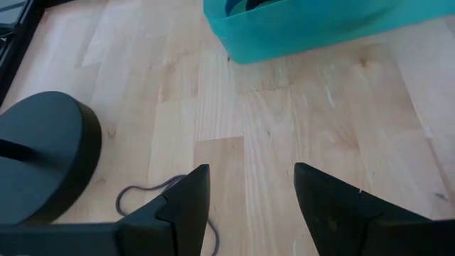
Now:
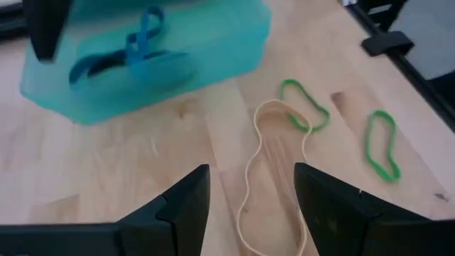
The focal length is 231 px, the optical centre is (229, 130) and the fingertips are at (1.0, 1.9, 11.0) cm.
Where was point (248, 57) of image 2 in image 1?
out of view
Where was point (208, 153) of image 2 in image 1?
[408, 112]
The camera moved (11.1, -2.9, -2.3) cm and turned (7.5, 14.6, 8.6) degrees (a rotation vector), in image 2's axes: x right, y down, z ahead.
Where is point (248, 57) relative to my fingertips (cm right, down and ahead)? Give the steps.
Match in image 1: out of view, so can't triangulate
Depth by eye ≈ 26.0 cm
Right of the camera = (x - centre x) × depth / focal length = (248 - 229) × 26.0 / 231 = 2.1 cm
Down from the camera = (y - centre y) × depth / focal length = (57 - 130) × 26.0 / 231 = -8.2 cm
Offset = (right, down, depth) - fingertips = (2.1, -8.2, 26.0) - (1.0, 1.9, 11.0) = (1.1, -10.1, 15.0) cm
Between the fingers? no
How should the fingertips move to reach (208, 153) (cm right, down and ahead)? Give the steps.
Match in image 1: (408, 112)
Lens distortion: small
Without the rotation = (408, 112) rotated by (-7.5, -14.6, -8.6) degrees = (325, 124)
Disparity in x = 325 - 208 = 117 px
Pixels from centre = 325 - 229 = 96 px
Depth = (focal length × move right - pixels from centre × move ahead) / disparity = (231 × 11.1 - 96 × (-2.3)) / 117 = (2564.1 - (-220.8)) / 117 = 2784.9 / 117 = 23.8 cm
Right of the camera = (x - centre x) × depth / focal length = (208 - 229) × 23.8 / 231 = -2.2 cm
Down from the camera = (y - centre y) × depth / focal length = (153 - 130) × 23.8 / 231 = 2.4 cm
Offset = (right, down, depth) - fingertips = (-2.2, 2.4, 23.8) - (1.0, 1.9, 11.0) = (-3.2, 0.5, 12.8) cm
Between the fingers? no
